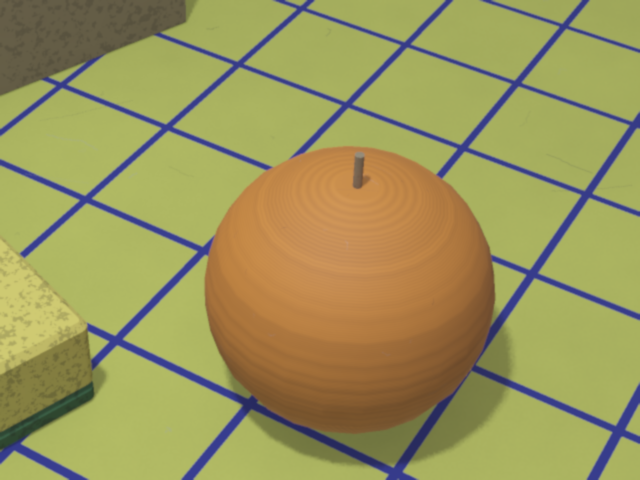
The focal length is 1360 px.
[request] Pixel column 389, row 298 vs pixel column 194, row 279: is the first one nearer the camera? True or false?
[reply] True.
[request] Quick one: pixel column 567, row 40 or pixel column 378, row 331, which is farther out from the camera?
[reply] Pixel column 567, row 40.
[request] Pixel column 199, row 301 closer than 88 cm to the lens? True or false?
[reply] True.
